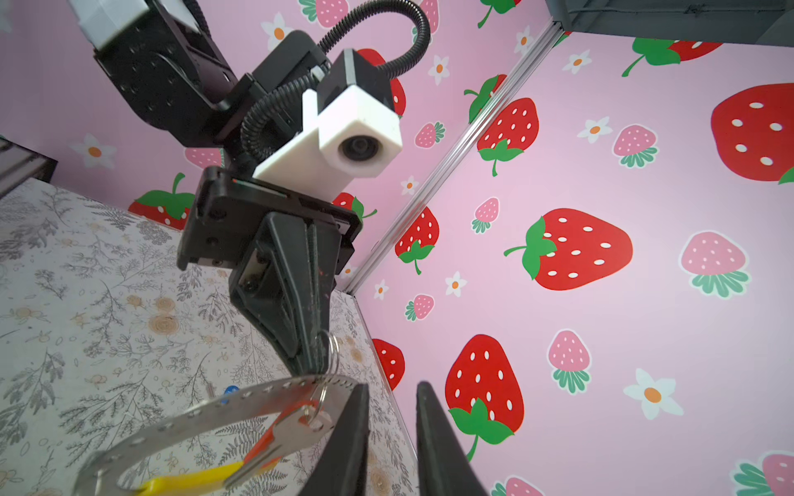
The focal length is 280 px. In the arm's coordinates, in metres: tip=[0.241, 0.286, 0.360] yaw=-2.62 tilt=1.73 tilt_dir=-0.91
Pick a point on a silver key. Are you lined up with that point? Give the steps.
Silver key: at (296, 432)
Going straight down, the gripper lands: below the image
Gap right in the image ≈ -0.008 m
Gap up in the image ≈ 0.023 m
Image right, in the arm's axes = (cos(yaw), sin(yaw)) = (cos(-2.62), sin(-2.62)) = (-0.867, -0.498)
Image up, in the arm's axes = (-sin(yaw), cos(yaw)) = (0.498, -0.867)
Move = gap right × image right + gap up × image up = -0.008 × (-0.867, -0.498) + 0.023 × (0.498, -0.867) = (0.018, -0.016) m
Goal = tip + move = (0.241, 0.286) + (0.018, -0.016) = (0.259, 0.270) m
Distance to move = √(0.018² + (-0.016)²) = 0.024 m
Lined up (within 0.02 m)? 0.024 ≥ 0.02, so no
